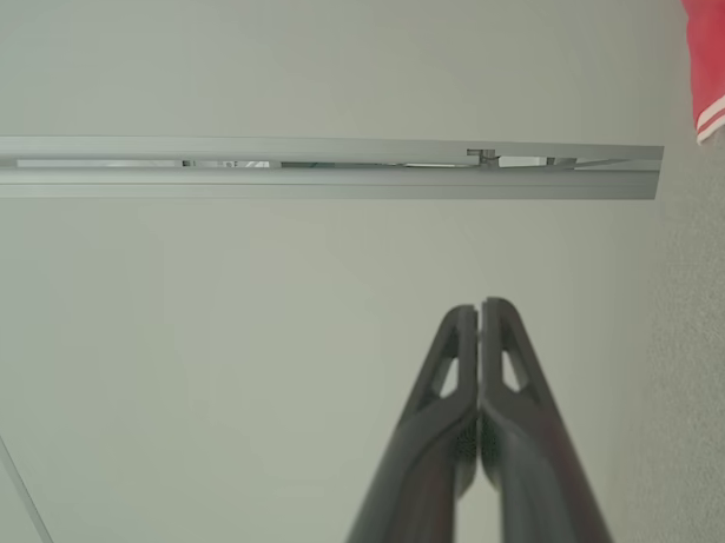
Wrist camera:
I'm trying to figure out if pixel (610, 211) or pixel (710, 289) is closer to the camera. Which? The nearer one is pixel (710, 289).
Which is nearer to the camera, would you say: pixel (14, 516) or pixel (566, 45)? Looks like pixel (566, 45).
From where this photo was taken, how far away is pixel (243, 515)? 99.3 cm or so.
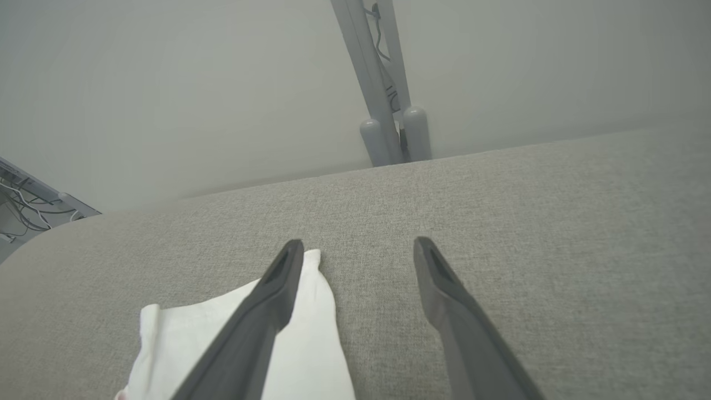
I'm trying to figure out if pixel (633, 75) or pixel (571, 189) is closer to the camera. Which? The nearer one is pixel (571, 189).
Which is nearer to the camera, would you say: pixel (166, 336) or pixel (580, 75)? Looks like pixel (166, 336).
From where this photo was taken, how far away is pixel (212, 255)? 22.8 cm or so.
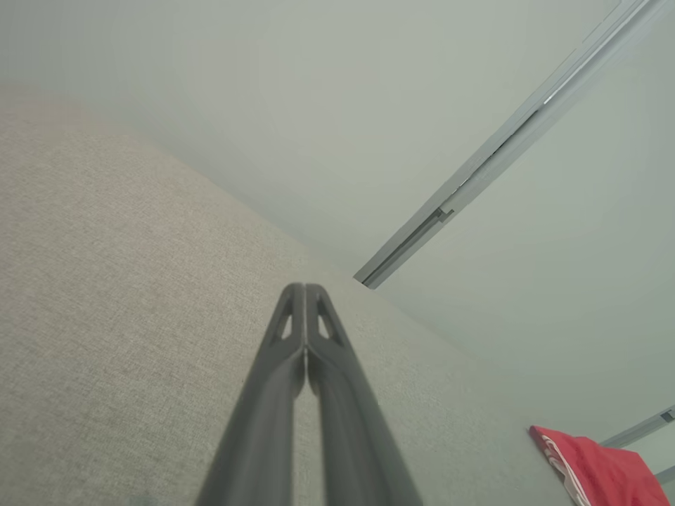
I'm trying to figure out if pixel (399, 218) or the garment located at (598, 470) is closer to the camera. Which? The nearer one is the garment located at (598, 470).
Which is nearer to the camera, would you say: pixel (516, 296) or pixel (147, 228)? Looks like pixel (147, 228).
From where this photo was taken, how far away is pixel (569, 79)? 59.9 cm or so.
